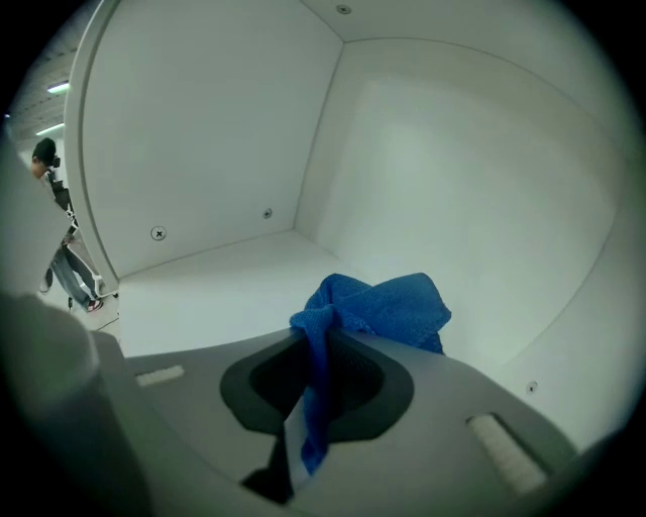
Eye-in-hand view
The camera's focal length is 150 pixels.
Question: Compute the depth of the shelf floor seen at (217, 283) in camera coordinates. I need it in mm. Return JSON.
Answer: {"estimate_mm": 126}

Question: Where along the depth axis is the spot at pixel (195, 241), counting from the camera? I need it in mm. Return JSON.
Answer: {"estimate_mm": 136}

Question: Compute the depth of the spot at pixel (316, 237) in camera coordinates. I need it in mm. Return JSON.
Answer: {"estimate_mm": 226}

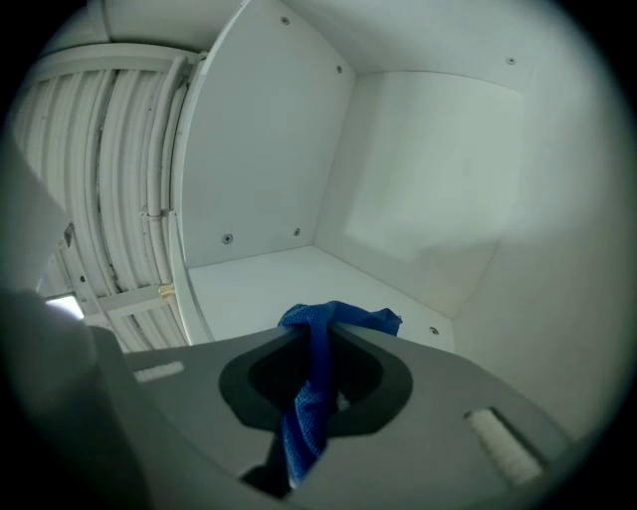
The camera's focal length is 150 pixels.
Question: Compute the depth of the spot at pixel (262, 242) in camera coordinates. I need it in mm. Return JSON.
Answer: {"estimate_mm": 226}

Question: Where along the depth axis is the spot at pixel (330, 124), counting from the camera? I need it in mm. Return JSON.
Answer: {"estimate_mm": 211}

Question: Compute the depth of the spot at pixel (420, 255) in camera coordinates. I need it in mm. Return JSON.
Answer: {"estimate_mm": 203}

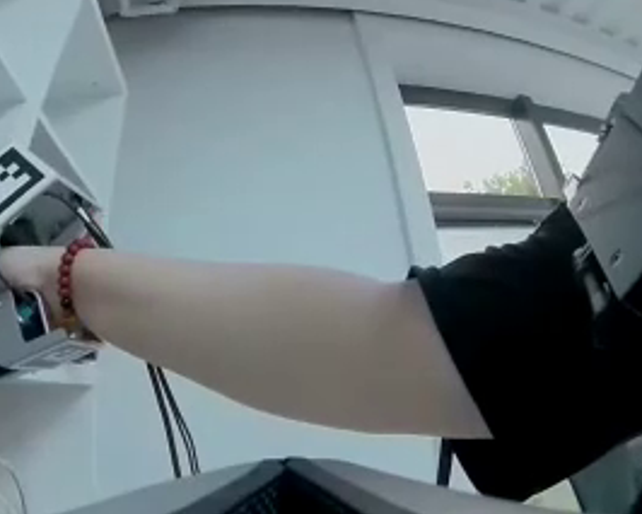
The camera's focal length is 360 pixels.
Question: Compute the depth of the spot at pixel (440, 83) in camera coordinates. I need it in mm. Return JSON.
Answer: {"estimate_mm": 1792}

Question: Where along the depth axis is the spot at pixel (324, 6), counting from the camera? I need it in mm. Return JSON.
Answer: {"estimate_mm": 1405}

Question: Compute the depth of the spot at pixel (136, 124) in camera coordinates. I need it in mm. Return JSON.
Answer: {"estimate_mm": 1083}

